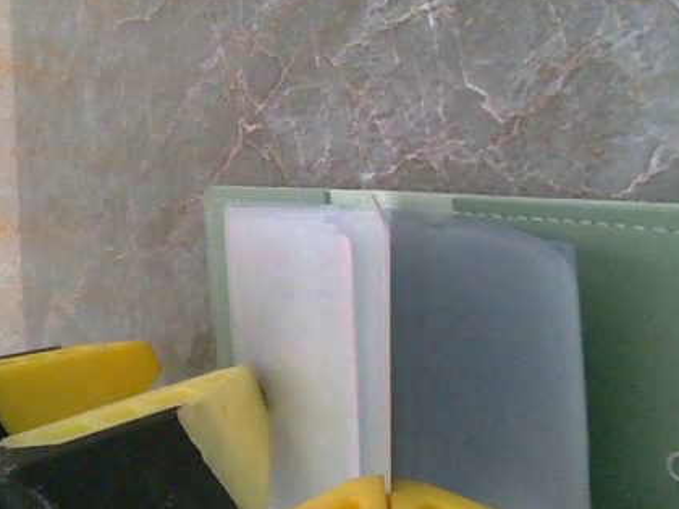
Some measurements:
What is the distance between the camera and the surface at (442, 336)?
around 9.6 centimetres
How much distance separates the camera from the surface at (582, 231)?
around 9.6 centimetres
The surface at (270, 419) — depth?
around 17.2 centimetres
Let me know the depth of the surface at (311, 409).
around 15.6 centimetres
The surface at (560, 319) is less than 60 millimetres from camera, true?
nope
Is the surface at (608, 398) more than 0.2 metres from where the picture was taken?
nope
